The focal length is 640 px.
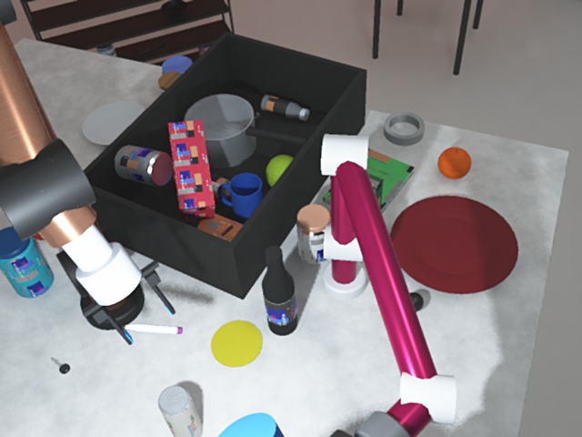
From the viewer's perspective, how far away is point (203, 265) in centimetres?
129.2

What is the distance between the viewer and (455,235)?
1.385m

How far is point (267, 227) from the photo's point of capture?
129.8cm

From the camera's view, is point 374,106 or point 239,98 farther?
point 374,106

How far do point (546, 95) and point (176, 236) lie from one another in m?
2.056

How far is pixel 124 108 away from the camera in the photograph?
172.5cm

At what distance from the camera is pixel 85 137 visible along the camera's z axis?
164.6 centimetres

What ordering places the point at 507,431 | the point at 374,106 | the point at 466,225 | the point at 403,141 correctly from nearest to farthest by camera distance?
the point at 507,431, the point at 466,225, the point at 403,141, the point at 374,106

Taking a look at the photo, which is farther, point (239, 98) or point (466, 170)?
point (239, 98)

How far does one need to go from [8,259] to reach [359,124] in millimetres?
868

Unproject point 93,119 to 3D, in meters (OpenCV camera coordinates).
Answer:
(-0.527, -0.263, 1.700)

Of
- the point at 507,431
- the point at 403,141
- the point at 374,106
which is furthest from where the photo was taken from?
the point at 374,106

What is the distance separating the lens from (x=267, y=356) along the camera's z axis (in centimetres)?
122.6

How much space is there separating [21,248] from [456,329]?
2.831ft

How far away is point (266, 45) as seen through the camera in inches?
63.14

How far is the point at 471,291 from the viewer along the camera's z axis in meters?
1.277

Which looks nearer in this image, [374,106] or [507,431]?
[507,431]

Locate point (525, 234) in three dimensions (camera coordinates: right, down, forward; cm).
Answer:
(50.7, 3.4, 138.0)

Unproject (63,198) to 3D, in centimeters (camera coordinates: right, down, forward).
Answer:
(-28.4, -2.4, 79.6)

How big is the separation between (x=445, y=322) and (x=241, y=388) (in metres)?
0.415

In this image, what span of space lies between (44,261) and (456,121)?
1858 millimetres

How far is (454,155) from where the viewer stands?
1.452 metres

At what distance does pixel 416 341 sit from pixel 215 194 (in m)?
0.691
